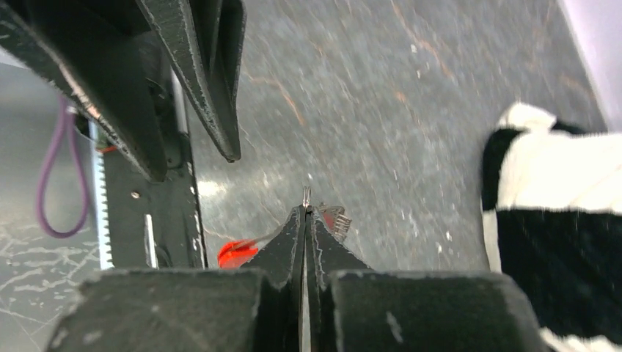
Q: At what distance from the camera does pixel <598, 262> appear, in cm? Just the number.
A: 33.4
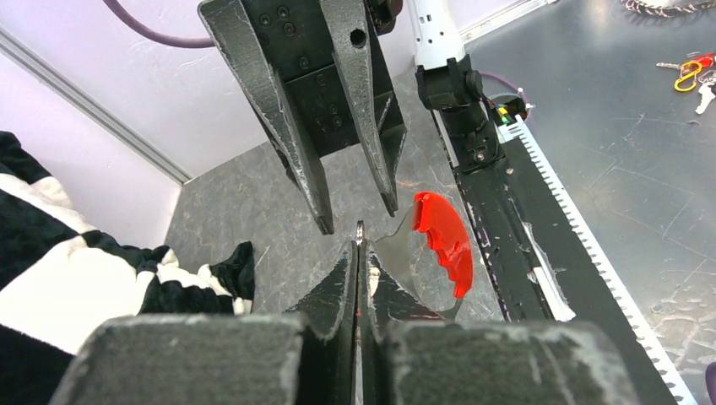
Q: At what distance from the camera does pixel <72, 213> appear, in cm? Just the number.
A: 56.8
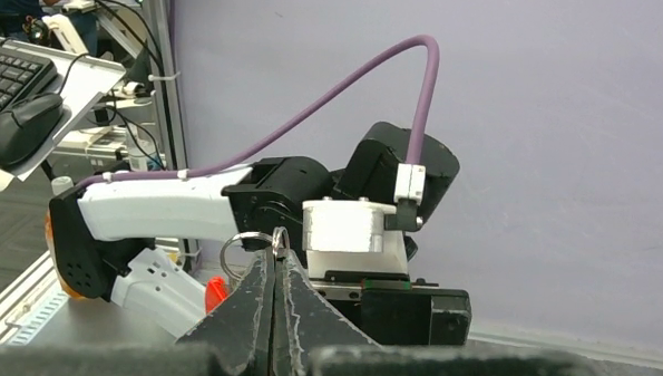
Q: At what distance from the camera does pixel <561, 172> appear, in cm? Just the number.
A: 68.0
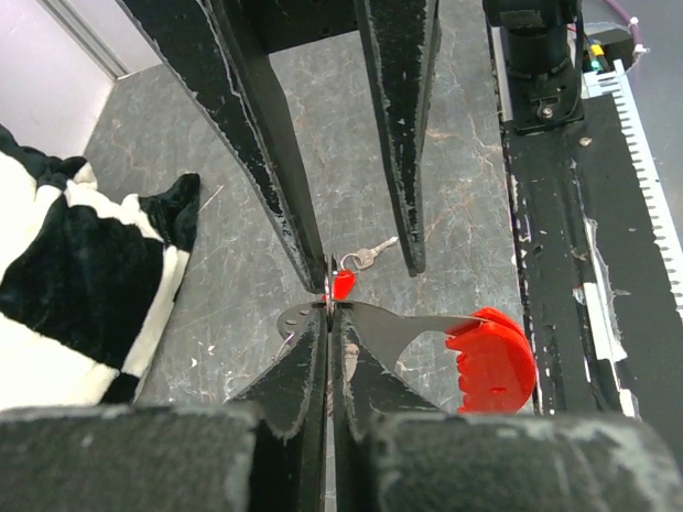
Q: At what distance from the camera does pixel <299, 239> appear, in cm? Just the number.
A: 12.2
